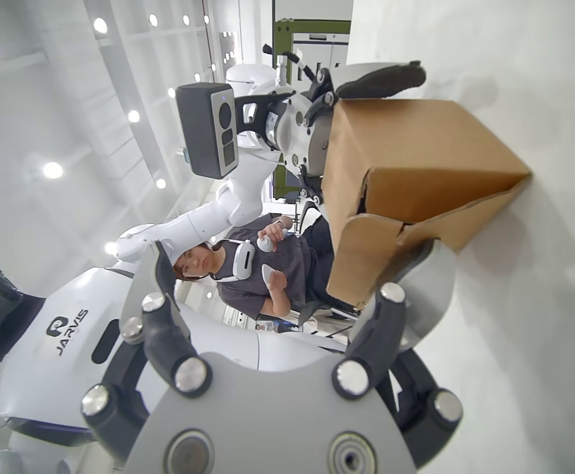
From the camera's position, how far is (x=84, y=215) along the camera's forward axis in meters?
3.79

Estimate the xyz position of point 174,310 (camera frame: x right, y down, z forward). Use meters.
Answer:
(-0.039, 0.032, 0.079)

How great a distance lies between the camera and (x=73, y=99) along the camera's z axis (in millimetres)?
3356

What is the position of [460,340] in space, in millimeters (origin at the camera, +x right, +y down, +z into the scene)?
(116, 73, 126)

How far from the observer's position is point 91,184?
152.47 inches

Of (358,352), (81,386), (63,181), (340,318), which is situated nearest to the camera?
(358,352)

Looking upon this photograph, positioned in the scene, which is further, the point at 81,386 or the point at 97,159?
the point at 97,159

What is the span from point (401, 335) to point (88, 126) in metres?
5.36

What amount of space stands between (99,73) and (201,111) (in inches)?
218.29

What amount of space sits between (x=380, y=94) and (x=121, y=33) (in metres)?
5.99

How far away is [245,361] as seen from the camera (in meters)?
0.40

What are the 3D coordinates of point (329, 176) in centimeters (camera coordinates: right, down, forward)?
(3.8, -3.8, 16.5)

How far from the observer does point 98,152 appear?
389.9cm

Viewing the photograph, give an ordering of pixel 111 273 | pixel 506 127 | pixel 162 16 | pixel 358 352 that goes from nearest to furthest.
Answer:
pixel 358 352
pixel 506 127
pixel 111 273
pixel 162 16

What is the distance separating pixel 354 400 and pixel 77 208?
5.16 m

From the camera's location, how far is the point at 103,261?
13.630ft

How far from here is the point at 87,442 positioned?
0.30 metres

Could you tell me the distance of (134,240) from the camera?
509mm

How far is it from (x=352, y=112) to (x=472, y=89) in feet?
0.25

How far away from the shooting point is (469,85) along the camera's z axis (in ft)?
0.40

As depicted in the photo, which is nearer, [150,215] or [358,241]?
[358,241]

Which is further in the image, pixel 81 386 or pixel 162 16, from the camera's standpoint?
pixel 162 16

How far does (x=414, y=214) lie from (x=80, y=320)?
0.47 metres
